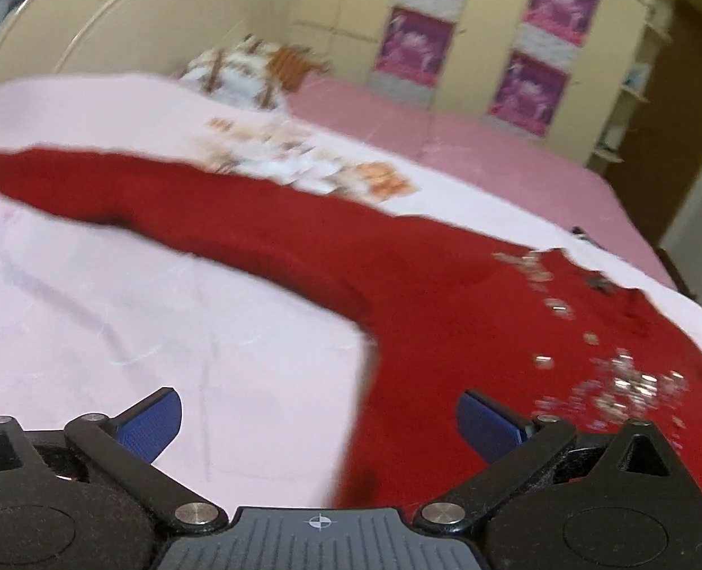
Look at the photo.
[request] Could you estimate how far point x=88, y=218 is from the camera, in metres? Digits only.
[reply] 0.269
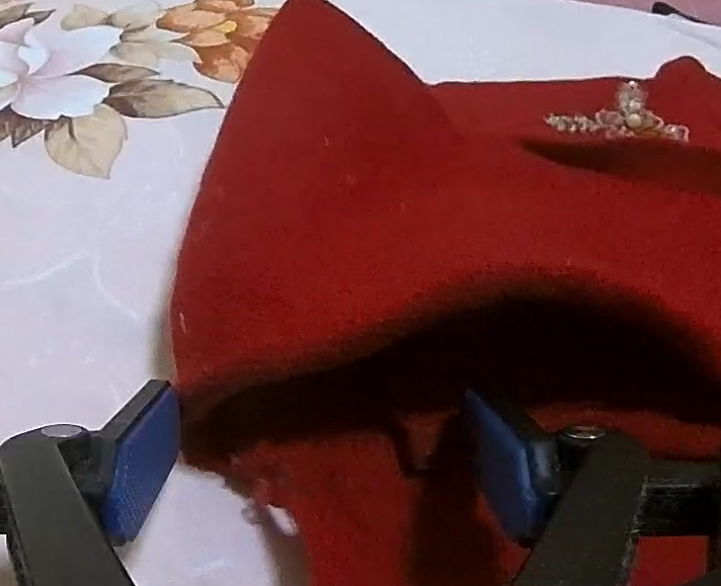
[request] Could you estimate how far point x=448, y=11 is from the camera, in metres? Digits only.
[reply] 0.350
